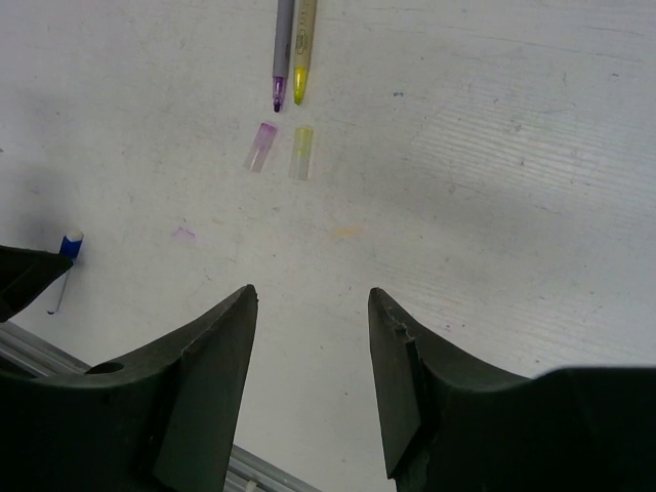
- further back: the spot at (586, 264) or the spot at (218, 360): spot at (586, 264)
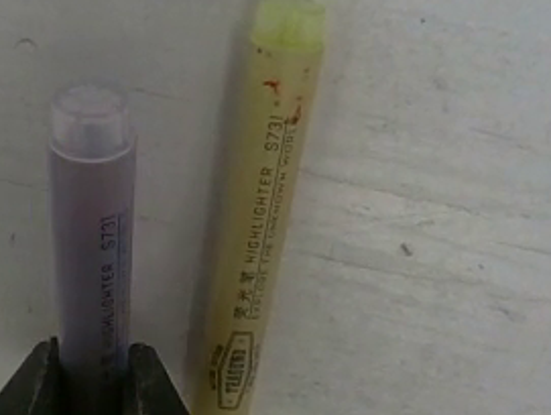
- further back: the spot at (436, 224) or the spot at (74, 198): spot at (436, 224)
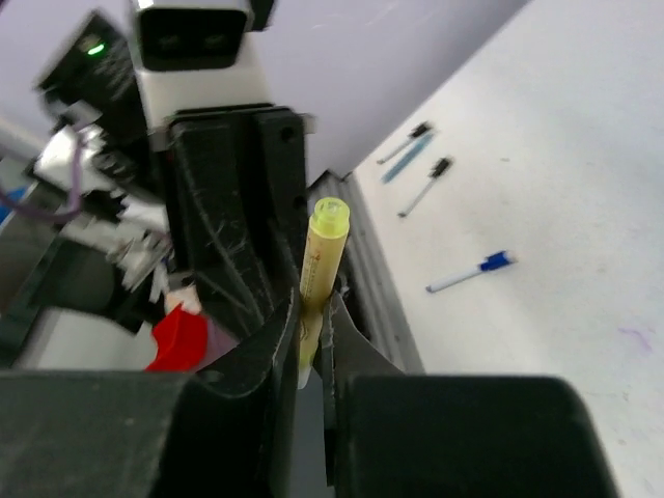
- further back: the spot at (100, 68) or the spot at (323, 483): spot at (323, 483)
